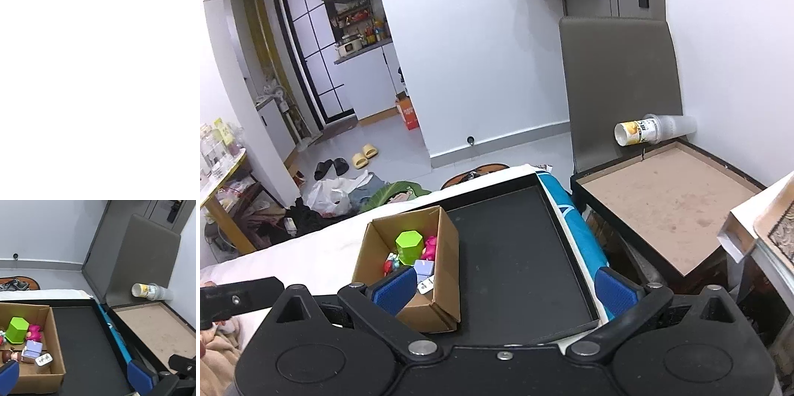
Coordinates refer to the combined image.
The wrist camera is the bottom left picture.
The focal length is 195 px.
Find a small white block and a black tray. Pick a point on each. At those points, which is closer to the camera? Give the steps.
Small white block: pixel (44, 359), depth ≈ 43.2 cm
Black tray: pixel (89, 341), depth ≈ 59.1 cm
Depths: 43.2 < 59.1
Closer: small white block
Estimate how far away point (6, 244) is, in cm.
143.3
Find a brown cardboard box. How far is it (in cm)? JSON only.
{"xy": [59, 351], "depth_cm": 41.2}
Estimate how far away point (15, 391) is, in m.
0.379
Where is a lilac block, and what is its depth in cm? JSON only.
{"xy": [32, 348], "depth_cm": 45.4}
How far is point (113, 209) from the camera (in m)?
1.381
